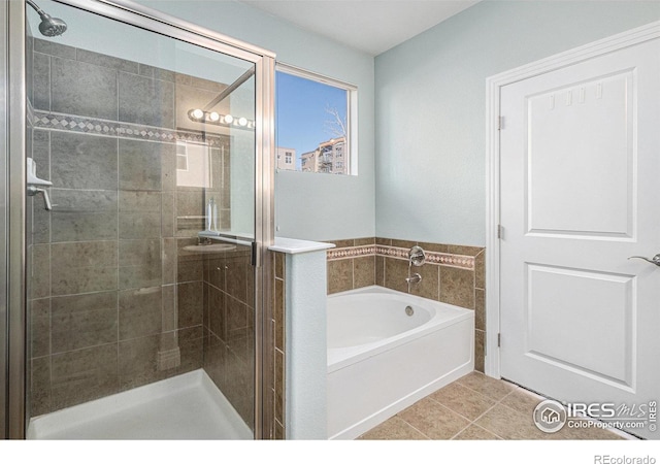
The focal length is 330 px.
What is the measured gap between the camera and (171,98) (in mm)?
1399

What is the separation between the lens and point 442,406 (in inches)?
74.0

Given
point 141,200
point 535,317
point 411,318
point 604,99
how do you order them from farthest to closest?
point 411,318 > point 535,317 > point 604,99 > point 141,200

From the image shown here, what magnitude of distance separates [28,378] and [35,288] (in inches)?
11.2

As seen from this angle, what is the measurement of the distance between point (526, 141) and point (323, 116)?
154 centimetres

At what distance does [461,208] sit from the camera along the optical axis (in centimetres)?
236

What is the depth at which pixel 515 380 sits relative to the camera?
2.10 m

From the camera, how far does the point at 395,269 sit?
2834 millimetres

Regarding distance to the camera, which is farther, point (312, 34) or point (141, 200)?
point (312, 34)

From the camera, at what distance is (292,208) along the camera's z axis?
8.30 feet

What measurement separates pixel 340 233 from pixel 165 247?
1.62 m

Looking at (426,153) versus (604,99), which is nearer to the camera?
(604,99)

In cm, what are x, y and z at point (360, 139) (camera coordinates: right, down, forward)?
(27, -83, 292)

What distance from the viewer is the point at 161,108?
1.39 metres

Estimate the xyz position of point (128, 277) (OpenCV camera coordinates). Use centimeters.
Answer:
(-88, 20, 142)

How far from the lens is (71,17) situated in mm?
1094

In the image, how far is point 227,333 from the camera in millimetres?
1530

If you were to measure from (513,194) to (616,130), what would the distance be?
1.90ft

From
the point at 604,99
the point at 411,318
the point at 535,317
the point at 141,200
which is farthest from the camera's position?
the point at 411,318

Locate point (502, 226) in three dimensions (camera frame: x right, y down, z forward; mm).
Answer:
(1136, -37, 2145)

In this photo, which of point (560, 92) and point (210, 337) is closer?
point (210, 337)

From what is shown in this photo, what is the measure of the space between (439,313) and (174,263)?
1.71 m

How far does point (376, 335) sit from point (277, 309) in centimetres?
153
